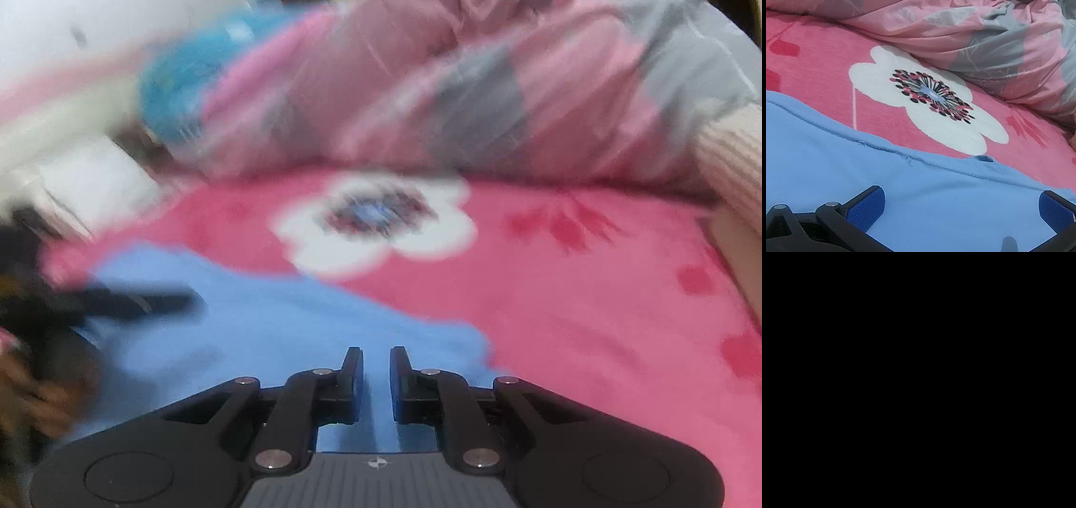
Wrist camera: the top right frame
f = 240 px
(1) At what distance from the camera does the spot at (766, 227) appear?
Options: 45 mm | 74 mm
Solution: 74 mm
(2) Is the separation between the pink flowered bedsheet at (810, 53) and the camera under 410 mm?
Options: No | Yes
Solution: Yes
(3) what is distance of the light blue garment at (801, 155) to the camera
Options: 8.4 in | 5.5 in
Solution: 5.5 in
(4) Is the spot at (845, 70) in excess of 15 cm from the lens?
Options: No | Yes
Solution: Yes
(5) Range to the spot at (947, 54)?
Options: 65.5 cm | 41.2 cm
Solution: 41.2 cm
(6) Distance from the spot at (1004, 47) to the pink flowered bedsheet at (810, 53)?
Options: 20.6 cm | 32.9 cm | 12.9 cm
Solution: 32.9 cm
